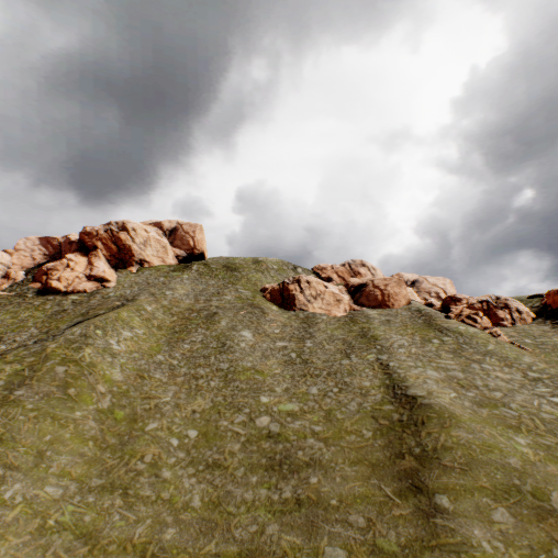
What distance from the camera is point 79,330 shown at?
3879cm

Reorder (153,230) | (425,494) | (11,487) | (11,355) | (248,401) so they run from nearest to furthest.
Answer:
(425,494), (11,487), (248,401), (11,355), (153,230)

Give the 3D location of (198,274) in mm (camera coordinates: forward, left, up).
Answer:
(72101, 16326, 655)

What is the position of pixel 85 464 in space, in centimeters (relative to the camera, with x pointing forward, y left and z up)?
(2348, 1310, -1262)

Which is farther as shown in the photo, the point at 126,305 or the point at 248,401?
the point at 126,305

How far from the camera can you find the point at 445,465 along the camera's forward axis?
20.5 meters

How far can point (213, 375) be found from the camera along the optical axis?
36063 mm

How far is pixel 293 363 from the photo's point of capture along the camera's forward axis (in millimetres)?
38762

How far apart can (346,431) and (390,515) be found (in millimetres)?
8207

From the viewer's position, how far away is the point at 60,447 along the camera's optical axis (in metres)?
24.1

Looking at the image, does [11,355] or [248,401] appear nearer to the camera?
[248,401]

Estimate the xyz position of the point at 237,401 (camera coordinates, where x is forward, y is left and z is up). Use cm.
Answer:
(3146, 372, -1126)

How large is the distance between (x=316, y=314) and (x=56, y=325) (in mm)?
38153

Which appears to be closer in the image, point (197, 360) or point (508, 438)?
point (508, 438)

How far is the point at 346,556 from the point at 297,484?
5647 millimetres

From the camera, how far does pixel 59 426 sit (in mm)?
25904

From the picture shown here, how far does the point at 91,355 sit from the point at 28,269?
163 ft

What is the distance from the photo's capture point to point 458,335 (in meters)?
41.7

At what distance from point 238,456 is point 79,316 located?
3995cm

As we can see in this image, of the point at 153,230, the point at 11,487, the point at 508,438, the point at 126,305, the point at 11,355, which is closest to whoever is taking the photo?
the point at 11,487

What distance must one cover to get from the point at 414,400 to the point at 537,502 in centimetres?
1073

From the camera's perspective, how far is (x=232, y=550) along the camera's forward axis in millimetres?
17359

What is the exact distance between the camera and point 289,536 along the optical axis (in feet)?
57.8
